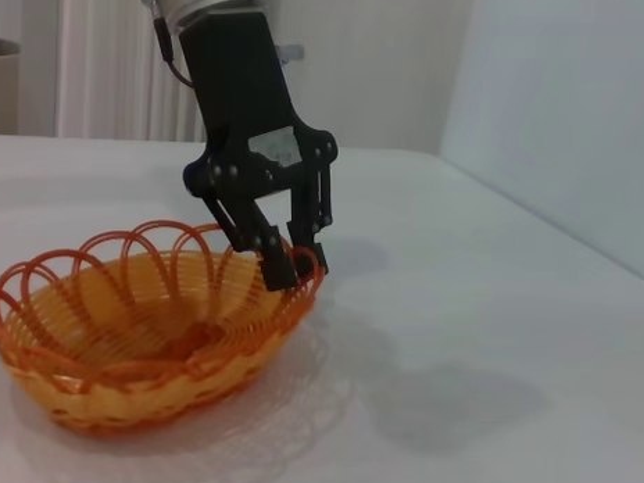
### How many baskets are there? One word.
One

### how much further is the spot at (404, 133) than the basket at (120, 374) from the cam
107.7 centimeters

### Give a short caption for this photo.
Robot gripper grasping a woven basket's rim

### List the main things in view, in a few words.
Orange basket, black gripper, white table

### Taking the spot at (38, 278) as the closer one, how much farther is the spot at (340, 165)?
32.8 centimeters

